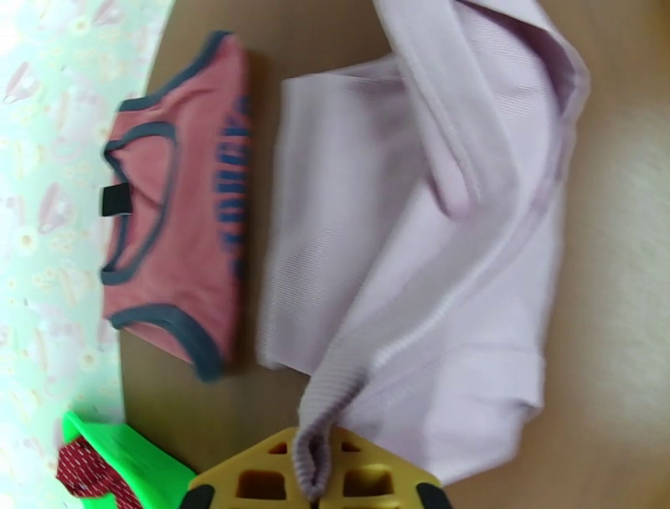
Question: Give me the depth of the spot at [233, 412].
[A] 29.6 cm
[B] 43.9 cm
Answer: A

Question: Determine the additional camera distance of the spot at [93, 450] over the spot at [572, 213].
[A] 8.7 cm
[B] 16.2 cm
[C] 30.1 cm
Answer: B

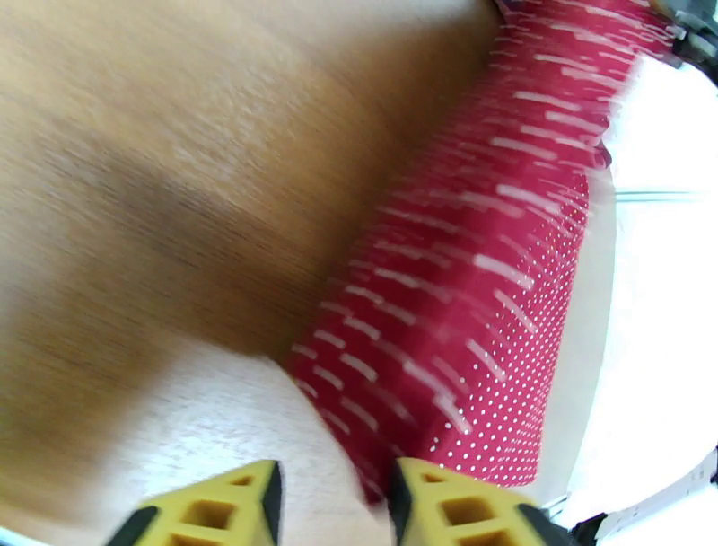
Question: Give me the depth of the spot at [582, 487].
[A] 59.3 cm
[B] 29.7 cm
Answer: A

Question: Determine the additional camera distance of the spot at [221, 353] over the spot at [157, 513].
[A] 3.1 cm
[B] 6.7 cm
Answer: B

